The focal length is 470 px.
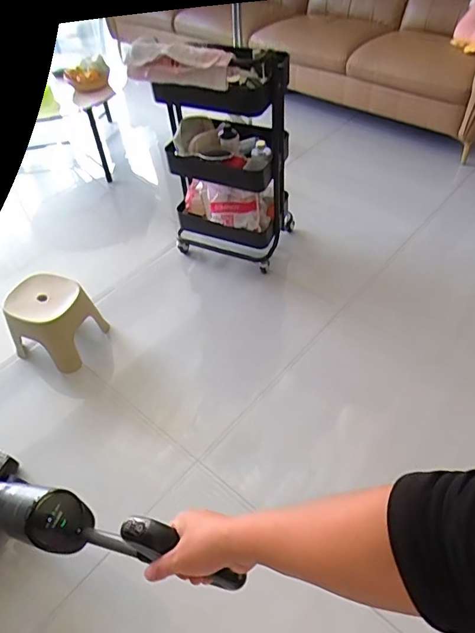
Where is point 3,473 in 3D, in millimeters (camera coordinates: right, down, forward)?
(-694, 465, 1403)

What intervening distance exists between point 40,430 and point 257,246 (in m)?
1.261

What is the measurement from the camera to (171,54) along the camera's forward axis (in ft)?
4.863

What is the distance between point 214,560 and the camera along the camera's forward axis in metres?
0.481

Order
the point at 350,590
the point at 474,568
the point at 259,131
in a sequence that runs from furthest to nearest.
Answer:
the point at 259,131 > the point at 350,590 > the point at 474,568

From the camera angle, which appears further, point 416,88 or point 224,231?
point 416,88

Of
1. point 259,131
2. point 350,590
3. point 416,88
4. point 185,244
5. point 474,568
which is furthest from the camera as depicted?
point 416,88

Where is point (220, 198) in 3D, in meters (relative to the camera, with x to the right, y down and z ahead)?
(-0.068, -0.475, 1.900)

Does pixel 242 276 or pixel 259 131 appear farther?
pixel 242 276

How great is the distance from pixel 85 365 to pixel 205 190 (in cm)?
88.0

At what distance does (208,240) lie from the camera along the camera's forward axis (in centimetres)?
205.6

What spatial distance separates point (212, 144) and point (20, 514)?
138.4 cm

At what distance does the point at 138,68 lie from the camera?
1.522 metres

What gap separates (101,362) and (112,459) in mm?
458

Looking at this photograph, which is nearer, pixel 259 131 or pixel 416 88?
pixel 259 131

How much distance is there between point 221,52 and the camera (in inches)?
54.80

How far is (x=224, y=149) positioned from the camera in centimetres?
179.3

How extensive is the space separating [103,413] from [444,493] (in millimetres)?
1398

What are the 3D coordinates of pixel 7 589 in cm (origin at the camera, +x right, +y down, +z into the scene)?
(-88.2, 104.7, 181.3)

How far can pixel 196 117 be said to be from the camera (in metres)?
1.831

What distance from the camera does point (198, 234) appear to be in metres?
2.055

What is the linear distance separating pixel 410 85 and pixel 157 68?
1477 millimetres

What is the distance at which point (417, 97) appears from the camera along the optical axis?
8.103ft
